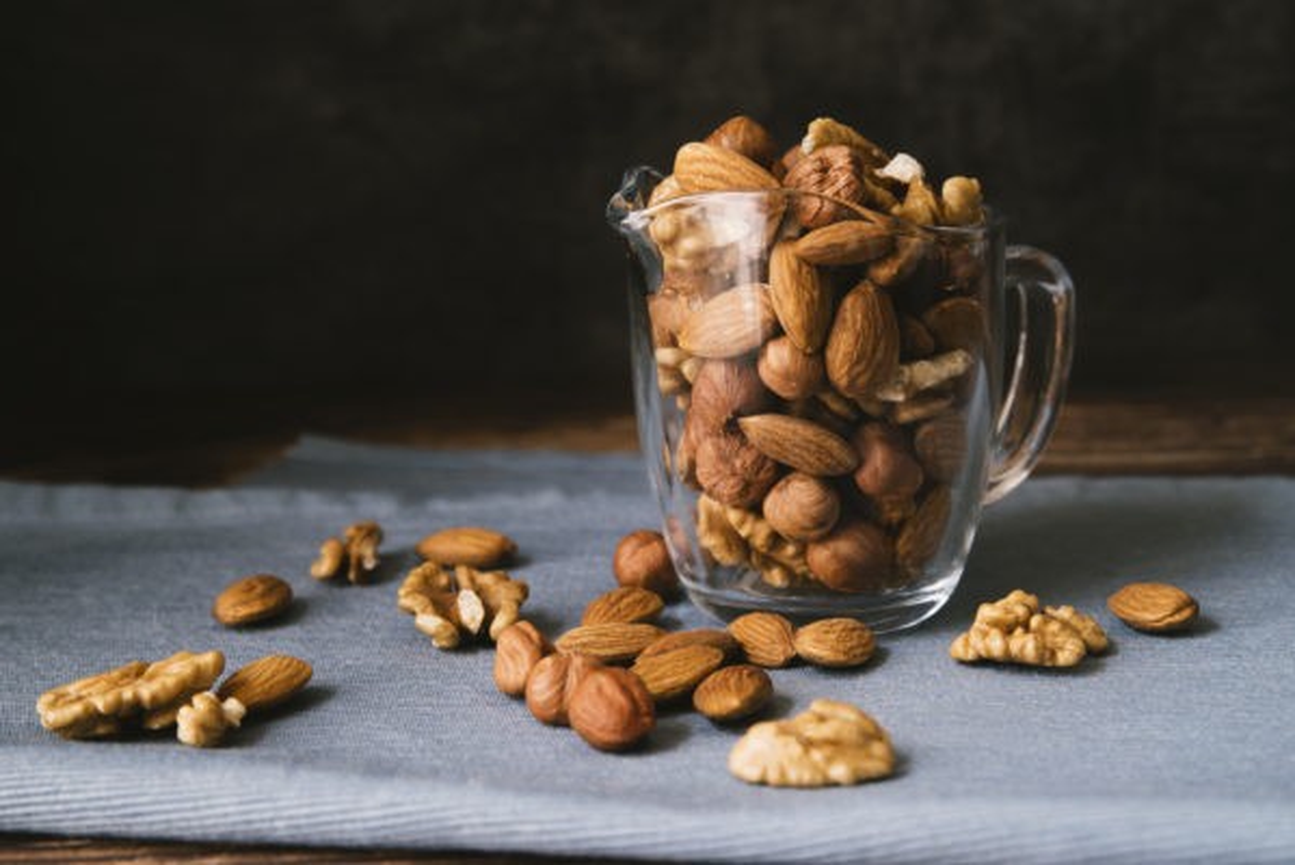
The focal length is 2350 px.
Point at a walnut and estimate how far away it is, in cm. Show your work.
Position in the image: (126, 695)
Edge pixels: (42, 721), (223, 662)
Apparent size = √((223 - 42)² + (721 - 662)²) = 190 px
Real size ≈ 3.2 cm
Distance = focal length · real size / apparent size = 2350 · 3.2 / 190 = 39.6 cm
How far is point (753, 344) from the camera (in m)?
0.418
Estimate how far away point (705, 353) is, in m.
0.423
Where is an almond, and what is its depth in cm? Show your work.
Position in the image: (798, 444)
Edge pixels: (738, 422), (857, 463)
Apparent size = √((857 - 738)² + (463 - 422)²) = 126 px
Real size ≈ 2.2 cm
Distance = focal length · real size / apparent size = 2350 · 2.2 / 126 = 41.0 cm
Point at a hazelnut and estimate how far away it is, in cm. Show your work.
Position in the image: (852, 559)
Edge pixels: (805, 559), (893, 556)
Apparent size = √((893 - 805)² + (559 - 556)²) = 88 px
Real size ≈ 1.6 cm
Distance = focal length · real size / apparent size = 2350 · 1.6 / 88 = 42.7 cm
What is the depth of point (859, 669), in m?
0.426
